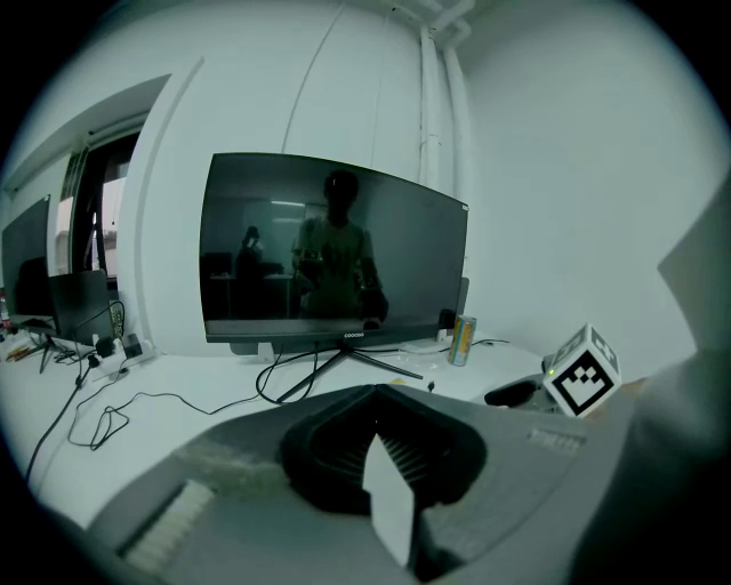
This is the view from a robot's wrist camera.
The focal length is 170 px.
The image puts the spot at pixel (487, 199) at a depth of 688 mm.
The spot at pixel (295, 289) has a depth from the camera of 308 mm.
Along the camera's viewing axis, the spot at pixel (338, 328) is 355 mm out.
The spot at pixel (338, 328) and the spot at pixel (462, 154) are 883 mm apart.
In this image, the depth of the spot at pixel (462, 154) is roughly 591 mm.
